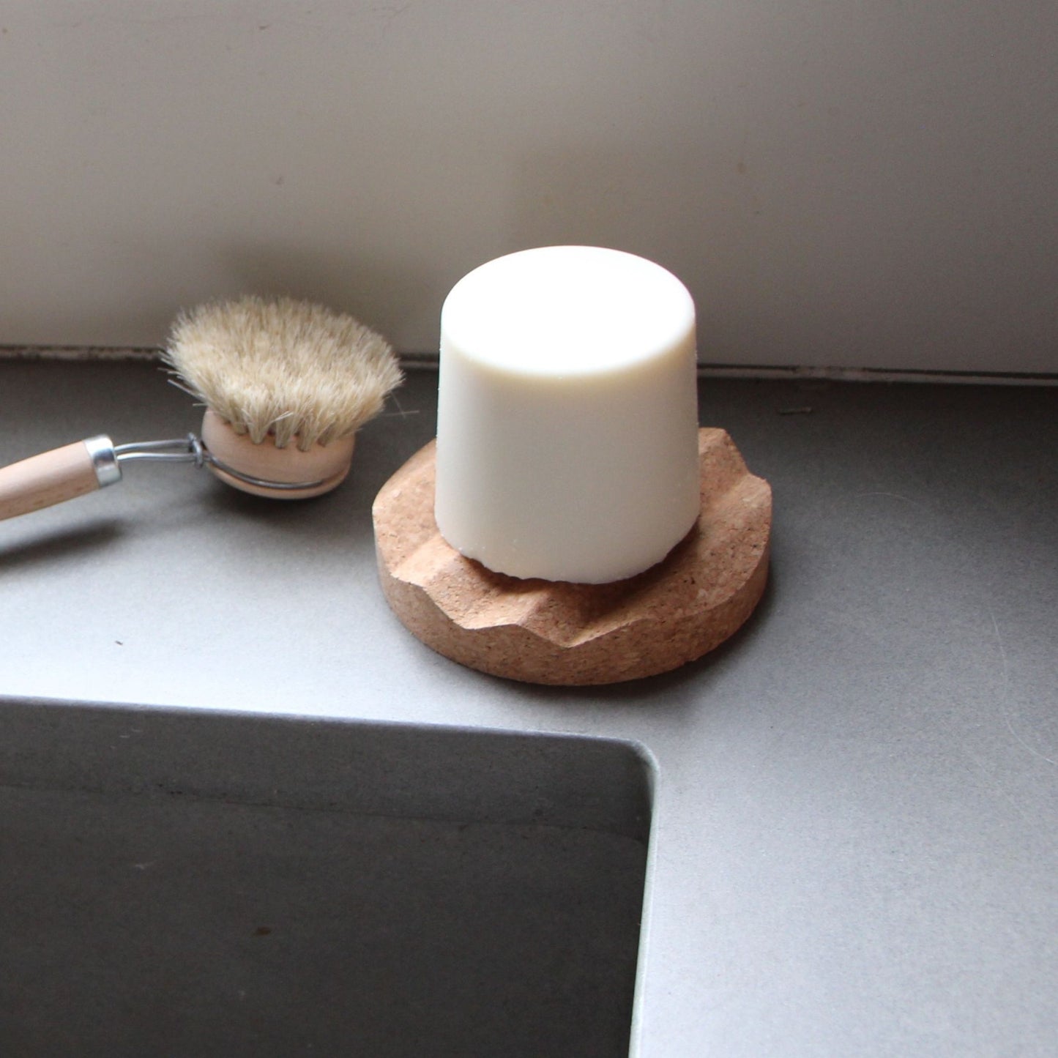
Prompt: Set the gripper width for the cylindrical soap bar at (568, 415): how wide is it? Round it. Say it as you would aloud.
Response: seven centimetres

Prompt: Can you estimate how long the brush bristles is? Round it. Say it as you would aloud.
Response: seven centimetres

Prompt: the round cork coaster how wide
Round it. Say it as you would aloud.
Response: ten centimetres

